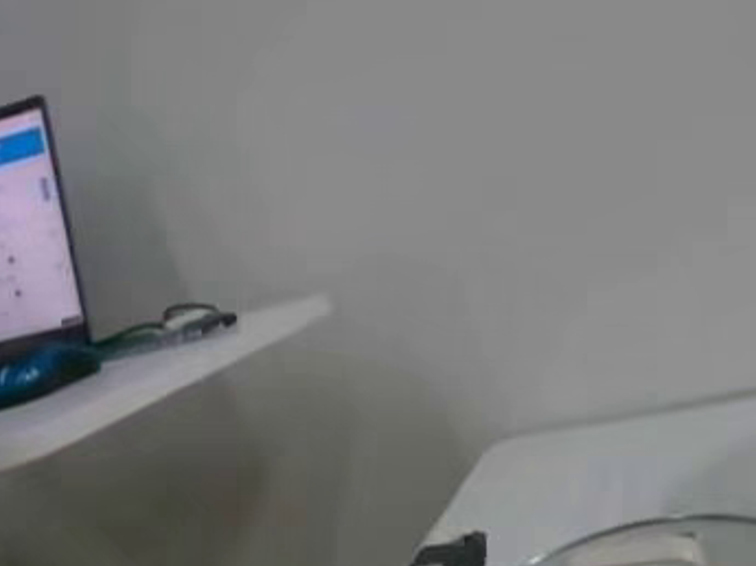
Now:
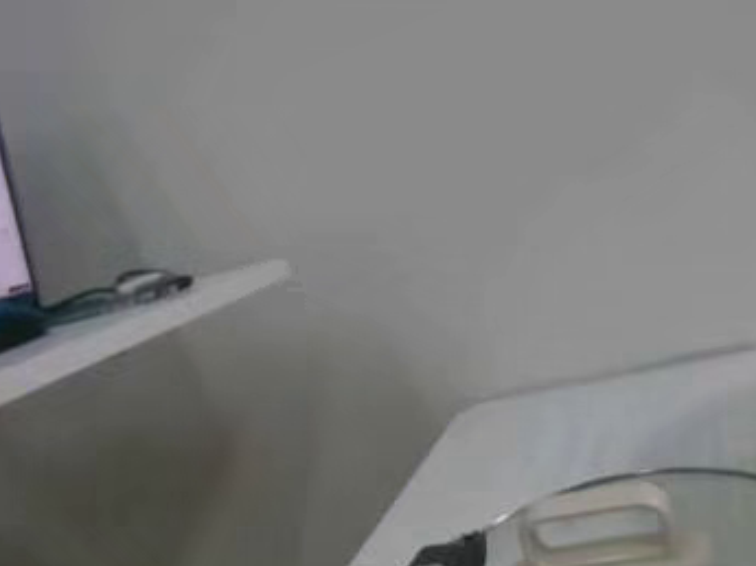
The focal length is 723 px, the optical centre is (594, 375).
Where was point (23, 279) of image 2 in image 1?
[75, 311]
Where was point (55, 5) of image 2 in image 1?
[115, 50]
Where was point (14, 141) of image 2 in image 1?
[69, 177]
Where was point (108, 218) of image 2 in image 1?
[155, 251]
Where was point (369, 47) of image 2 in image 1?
[411, 92]
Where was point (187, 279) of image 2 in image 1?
[231, 317]
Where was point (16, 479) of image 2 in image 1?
[56, 500]
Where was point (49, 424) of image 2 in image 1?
[90, 448]
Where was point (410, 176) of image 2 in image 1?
[448, 216]
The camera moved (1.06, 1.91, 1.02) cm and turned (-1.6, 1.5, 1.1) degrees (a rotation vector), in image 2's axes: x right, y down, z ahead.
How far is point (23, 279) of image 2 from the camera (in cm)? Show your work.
In image 1: (75, 311)
Lens distortion: too large to triangulate
Depth by eye: about 68.2 cm
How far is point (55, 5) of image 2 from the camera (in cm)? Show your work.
In image 1: (115, 50)
Lens distortion: small
With the camera's turn undone = (115, 50) rotated by (1.6, -1.5, -1.1) degrees = (74, 29)
Parallax in y = 29 - 5 = 24 px
Pixels from centre = 29 - 375 = -346 px
Depth = (focal length * move down - pixels from centre * move ahead) / parallax = (723 * 1.91 - (-346) * 1.02) / 24 = (1380.93 - (-352.92)) / 24 = 1733.85 / 24 = 72.2 cm
